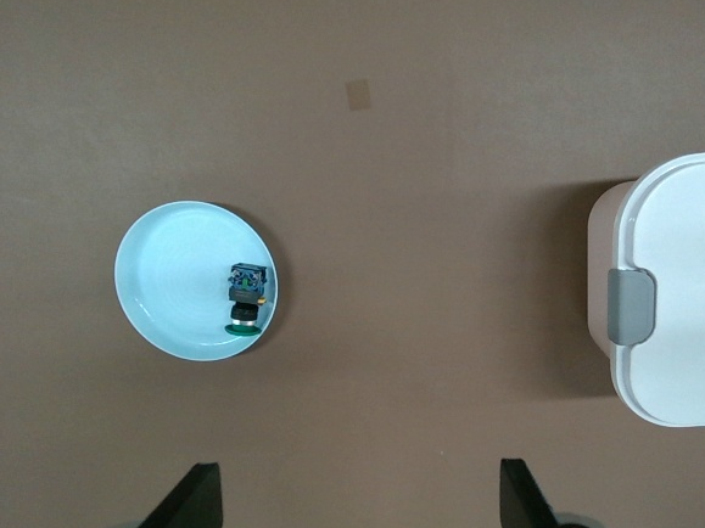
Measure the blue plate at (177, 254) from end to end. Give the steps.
True size: about 18.3 cm
Endpoints: (115, 281), (275, 281)
Apparent size = 275 - 115 = 160 px
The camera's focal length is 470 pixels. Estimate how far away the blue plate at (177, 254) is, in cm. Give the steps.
Depth = focal length * true size / apparent size = 470 * 18.3 / 160 = 53.8 cm
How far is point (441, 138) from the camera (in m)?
0.507
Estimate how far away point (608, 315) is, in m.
0.404
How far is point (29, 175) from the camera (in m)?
0.524
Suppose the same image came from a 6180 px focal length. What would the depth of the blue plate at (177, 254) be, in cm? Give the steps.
Depth = focal length * true size / apparent size = 6180 * 18.3 / 160 = 706.8 cm
